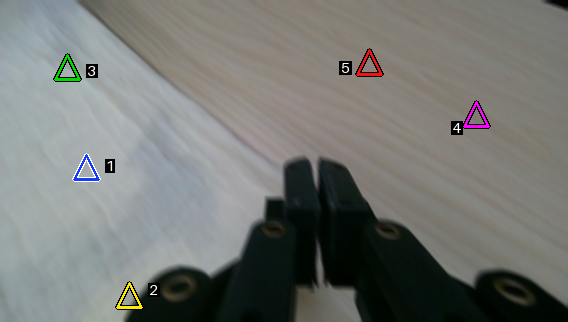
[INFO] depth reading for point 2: 128 mm
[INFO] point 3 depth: 215 mm
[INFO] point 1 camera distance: 166 mm
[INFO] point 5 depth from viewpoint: 217 mm
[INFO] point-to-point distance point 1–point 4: 241 mm
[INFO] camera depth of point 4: 187 mm
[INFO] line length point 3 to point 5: 225 mm
